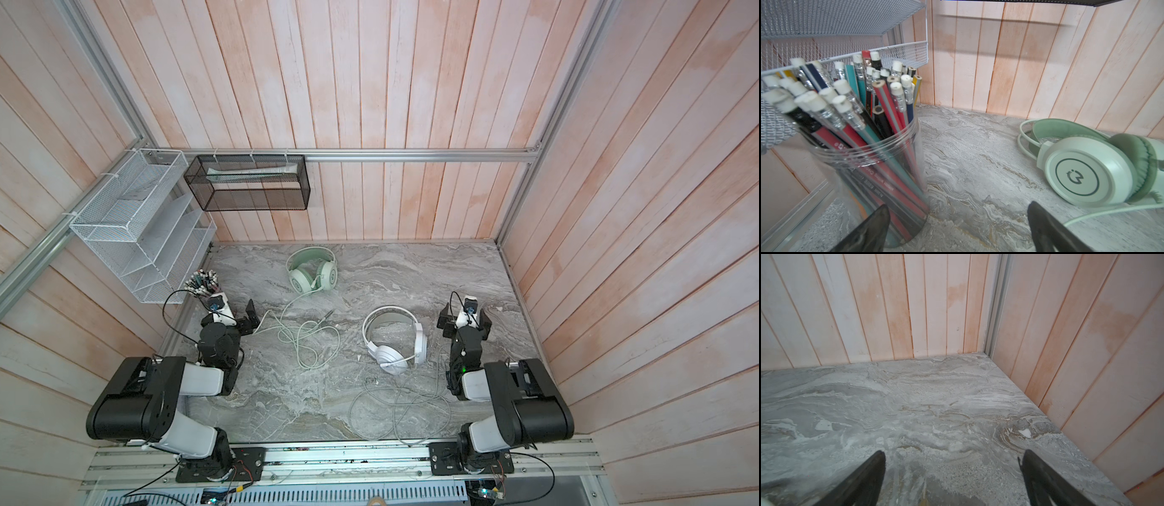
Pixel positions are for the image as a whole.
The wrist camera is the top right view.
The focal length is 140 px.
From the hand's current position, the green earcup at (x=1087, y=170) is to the right.
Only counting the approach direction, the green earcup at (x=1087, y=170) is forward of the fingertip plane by 87 mm.
